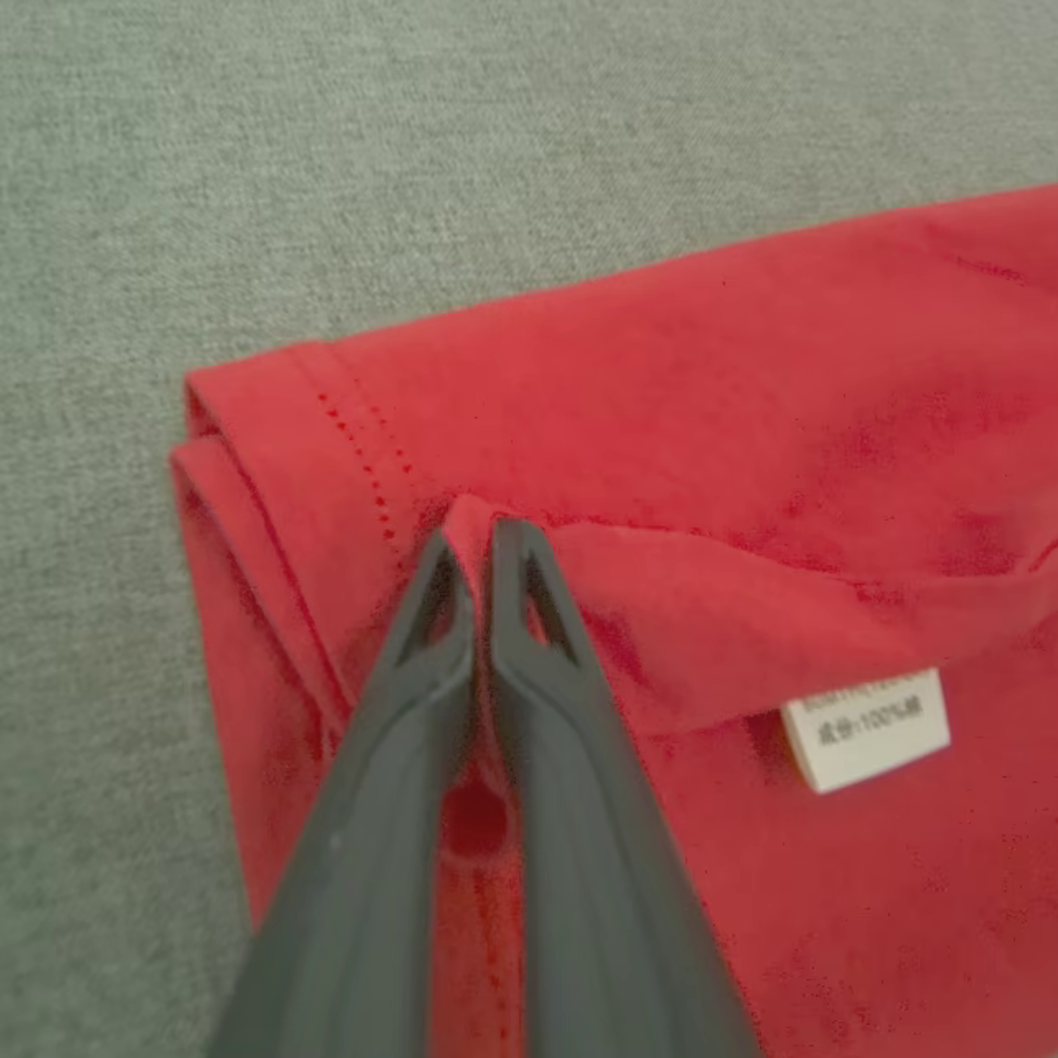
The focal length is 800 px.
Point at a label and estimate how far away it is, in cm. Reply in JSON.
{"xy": [866, 727], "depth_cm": 10.6}
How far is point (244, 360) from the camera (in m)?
0.110
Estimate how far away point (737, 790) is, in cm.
10.6
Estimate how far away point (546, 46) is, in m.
0.155
